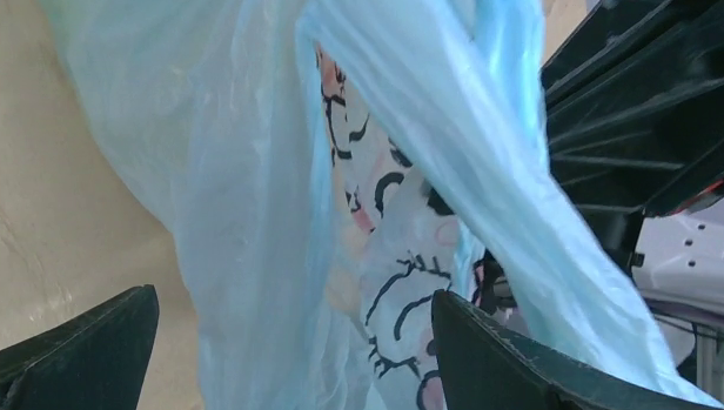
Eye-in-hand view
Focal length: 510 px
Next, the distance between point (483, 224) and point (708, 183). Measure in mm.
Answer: 101
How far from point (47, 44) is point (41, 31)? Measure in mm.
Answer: 7
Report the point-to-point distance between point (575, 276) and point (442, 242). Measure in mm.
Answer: 49
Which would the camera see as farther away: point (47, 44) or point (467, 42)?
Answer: point (47, 44)
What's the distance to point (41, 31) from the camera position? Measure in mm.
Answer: 259
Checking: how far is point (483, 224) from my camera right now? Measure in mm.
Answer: 112
